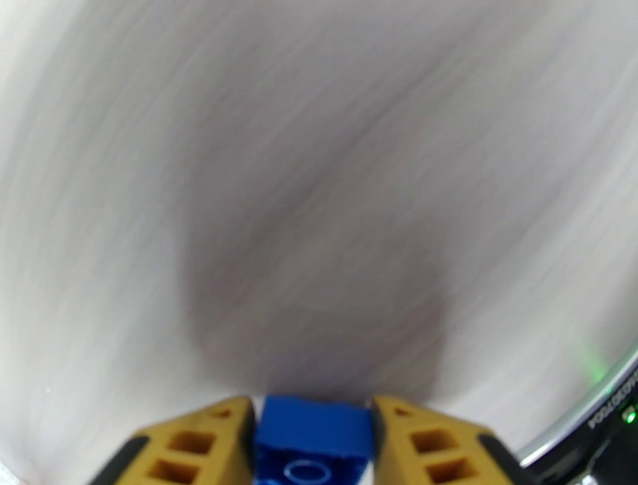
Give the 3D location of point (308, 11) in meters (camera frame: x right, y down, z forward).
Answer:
(-0.002, -0.052, 0.060)

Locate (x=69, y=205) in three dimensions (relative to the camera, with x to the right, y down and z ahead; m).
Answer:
(-0.075, -0.012, 0.080)

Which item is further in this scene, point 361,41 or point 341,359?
point 341,359

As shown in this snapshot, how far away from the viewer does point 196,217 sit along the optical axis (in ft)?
0.254

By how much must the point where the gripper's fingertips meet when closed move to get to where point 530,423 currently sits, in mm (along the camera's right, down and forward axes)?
(83, 22, 4)

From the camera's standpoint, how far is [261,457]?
7.5 cm

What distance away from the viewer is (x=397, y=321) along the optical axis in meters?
0.082

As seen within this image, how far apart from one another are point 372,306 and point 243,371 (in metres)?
0.043

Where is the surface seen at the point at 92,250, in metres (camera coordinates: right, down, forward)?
(-0.067, 0.002, 0.083)

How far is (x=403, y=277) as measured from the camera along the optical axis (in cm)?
7.8

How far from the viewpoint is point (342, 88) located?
6.6 centimetres

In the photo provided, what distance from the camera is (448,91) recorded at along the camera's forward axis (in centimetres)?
6.4

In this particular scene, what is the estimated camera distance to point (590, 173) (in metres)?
0.065

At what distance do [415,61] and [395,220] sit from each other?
37 millimetres

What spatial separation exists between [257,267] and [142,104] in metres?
0.052

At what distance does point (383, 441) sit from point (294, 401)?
2.9 centimetres

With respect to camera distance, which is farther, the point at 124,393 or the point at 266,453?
the point at 124,393

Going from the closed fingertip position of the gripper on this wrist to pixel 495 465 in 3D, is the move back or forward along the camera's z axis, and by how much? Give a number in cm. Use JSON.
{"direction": "back", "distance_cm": 4.2}

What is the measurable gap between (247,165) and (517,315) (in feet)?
0.270

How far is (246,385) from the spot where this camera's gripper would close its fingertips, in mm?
24

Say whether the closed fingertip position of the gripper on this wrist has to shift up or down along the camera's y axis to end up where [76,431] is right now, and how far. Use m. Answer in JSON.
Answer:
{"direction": "down", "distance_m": 0.056}

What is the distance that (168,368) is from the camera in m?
0.094

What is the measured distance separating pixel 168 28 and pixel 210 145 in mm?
35

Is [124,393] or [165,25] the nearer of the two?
[165,25]

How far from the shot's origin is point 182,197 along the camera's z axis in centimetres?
7.6
